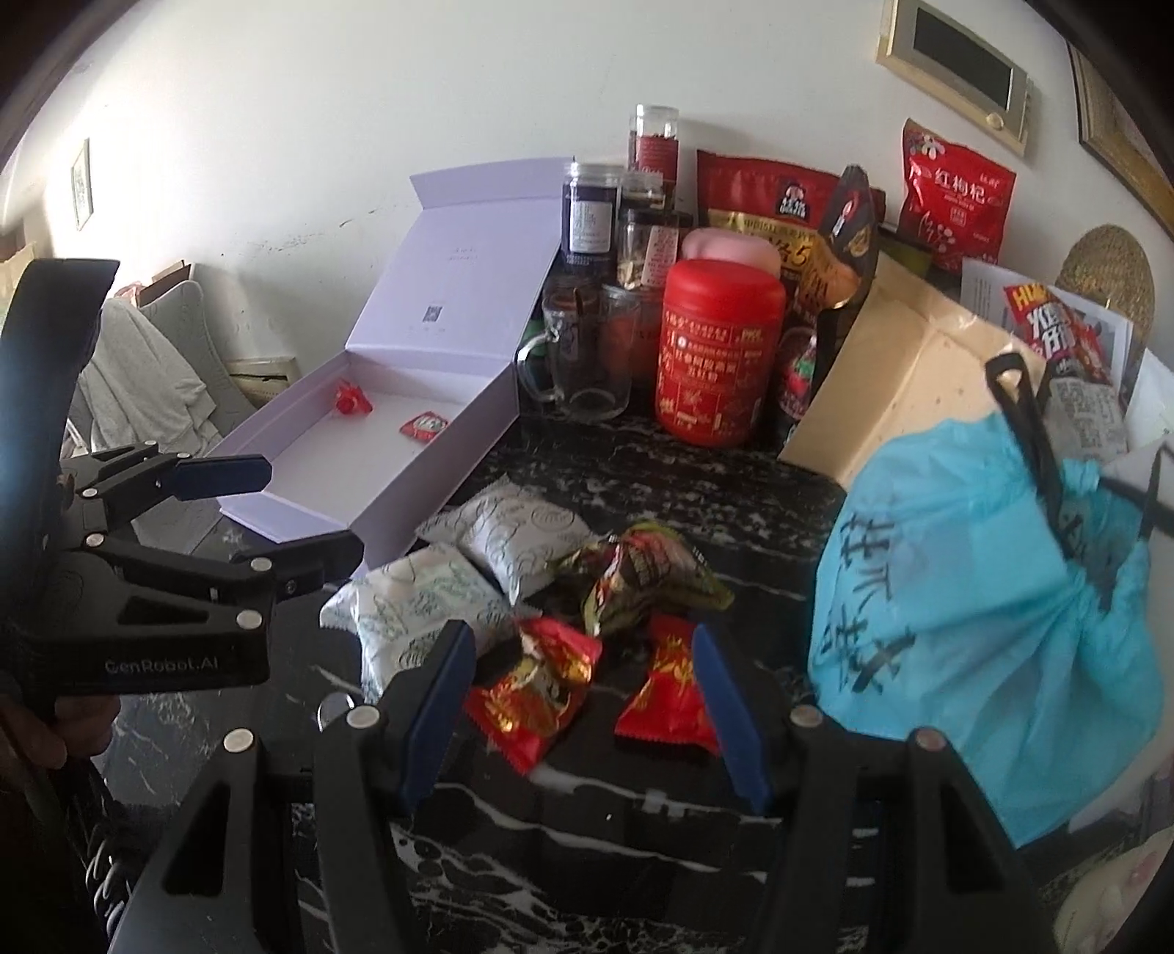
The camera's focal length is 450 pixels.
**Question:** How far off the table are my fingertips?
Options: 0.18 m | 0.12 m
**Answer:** 0.12 m

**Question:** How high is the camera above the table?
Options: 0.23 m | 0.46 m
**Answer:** 0.23 m

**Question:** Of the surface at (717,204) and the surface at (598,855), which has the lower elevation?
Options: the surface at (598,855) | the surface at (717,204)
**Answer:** the surface at (598,855)

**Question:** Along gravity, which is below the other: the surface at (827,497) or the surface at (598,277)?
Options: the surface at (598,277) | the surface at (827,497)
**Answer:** the surface at (827,497)

